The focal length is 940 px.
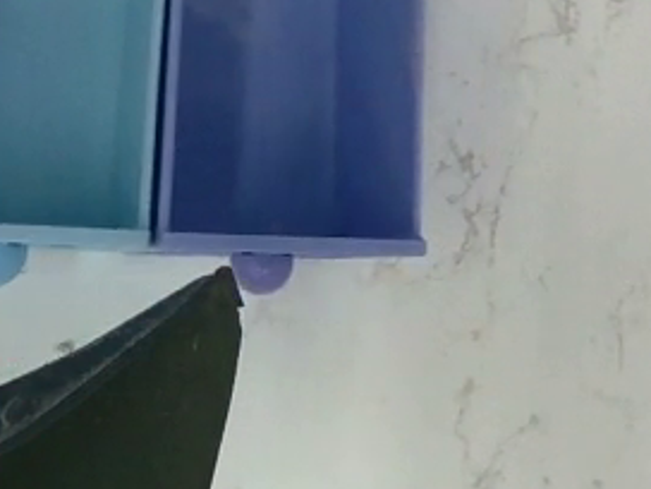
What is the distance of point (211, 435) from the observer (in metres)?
0.144

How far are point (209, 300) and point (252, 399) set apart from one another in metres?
0.197

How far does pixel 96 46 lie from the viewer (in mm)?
317

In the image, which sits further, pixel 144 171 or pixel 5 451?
pixel 144 171

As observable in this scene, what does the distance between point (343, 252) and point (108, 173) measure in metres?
0.094

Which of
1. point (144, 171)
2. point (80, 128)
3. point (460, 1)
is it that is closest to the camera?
point (144, 171)

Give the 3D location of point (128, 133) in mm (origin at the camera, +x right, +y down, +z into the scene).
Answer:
(-57, -34, 290)

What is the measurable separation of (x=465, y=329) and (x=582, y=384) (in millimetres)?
57

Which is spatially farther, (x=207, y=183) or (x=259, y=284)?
(x=207, y=183)

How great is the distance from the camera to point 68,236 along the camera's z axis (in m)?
0.245

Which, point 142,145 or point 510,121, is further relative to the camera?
point 510,121

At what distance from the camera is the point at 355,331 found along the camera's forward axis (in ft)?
1.128

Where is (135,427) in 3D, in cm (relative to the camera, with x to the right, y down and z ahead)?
(-2.1, 2.1, 11.5)

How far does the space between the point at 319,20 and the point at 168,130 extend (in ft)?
0.352

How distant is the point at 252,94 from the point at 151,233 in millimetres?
96

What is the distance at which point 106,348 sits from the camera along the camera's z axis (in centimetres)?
11.8

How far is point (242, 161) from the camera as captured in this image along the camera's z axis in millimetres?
331

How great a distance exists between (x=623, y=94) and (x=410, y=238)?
15.6 cm

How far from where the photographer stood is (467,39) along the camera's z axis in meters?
0.359

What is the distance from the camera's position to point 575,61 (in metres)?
0.373

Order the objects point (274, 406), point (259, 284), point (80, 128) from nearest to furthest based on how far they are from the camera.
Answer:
1. point (259, 284)
2. point (80, 128)
3. point (274, 406)

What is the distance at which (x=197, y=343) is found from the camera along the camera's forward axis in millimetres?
137

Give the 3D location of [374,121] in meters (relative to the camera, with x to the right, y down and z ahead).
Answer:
(0.016, -0.040, 0.306)
